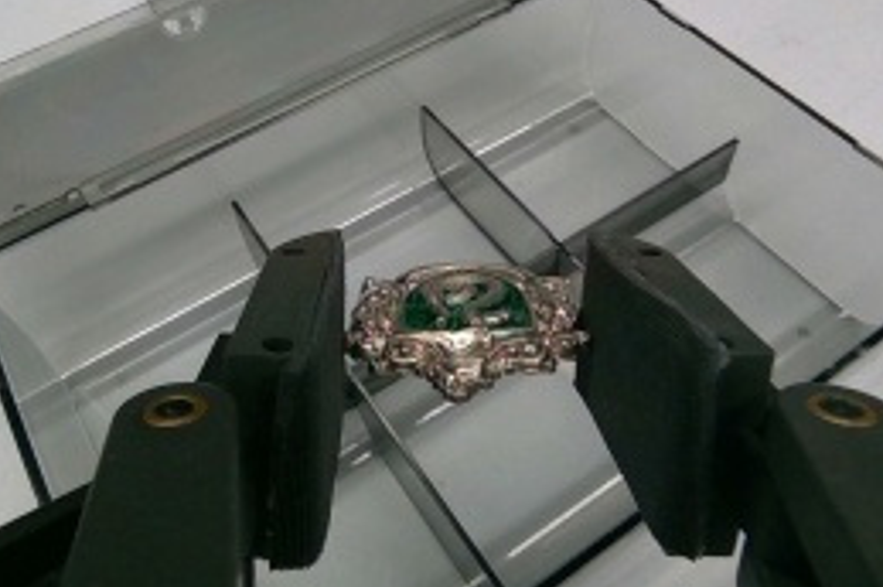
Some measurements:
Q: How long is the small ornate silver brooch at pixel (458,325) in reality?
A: 3.0cm
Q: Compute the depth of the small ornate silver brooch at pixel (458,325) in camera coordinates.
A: 9.2cm
